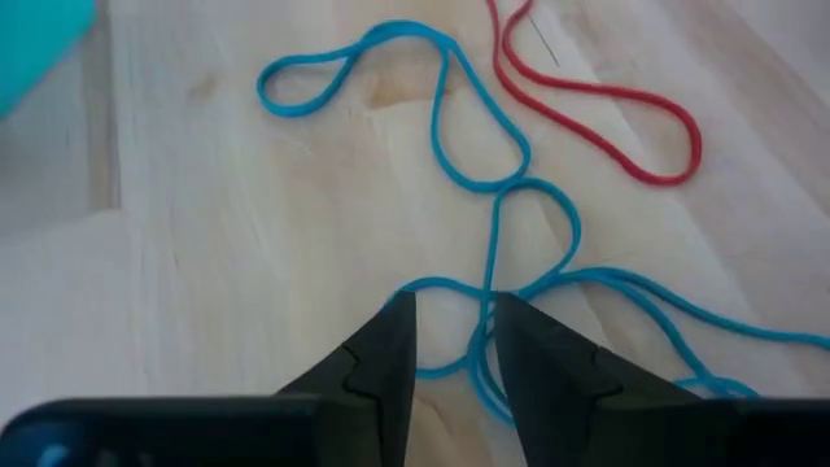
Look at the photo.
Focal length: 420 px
(1) vertical offset of the mint-green bin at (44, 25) from the tool axis in the gripper frame, in cm? Positive means down.
Solution: -7.6
(2) How far in front of the tool tip does the mint-green bin sit along the gripper's pointing direction, ignoring sideways offset, in cm?
Solution: 7.3
(3) Find the left/right offset of the mint-green bin relative to the tips of the gripper. Answer in cm. Use signs: + is right.
Solution: -14.7
